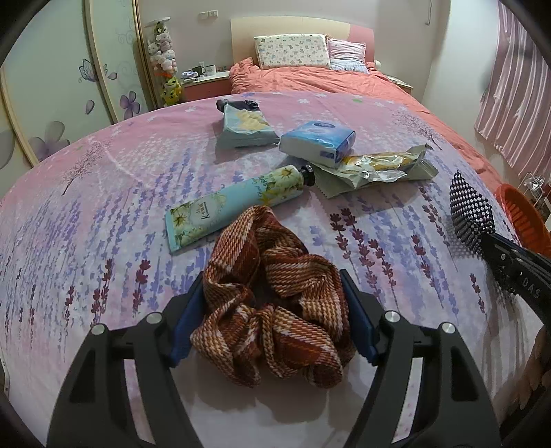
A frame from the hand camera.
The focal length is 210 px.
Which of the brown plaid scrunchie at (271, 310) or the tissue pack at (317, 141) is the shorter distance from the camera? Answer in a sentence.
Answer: The brown plaid scrunchie is closer to the camera.
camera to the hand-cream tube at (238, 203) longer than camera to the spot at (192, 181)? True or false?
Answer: False.
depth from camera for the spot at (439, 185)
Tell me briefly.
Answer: Estimated at 7.0 inches.
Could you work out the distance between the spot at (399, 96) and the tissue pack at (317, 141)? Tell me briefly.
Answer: Just about 63.9 inches.
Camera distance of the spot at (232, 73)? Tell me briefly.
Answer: Somewhere near 52.8 inches.
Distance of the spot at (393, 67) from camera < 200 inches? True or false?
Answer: True.
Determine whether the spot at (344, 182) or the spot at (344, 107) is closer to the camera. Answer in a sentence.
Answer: The spot at (344, 182) is nearer.
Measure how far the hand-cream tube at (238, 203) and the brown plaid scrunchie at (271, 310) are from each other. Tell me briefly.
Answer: About 3.1 inches.
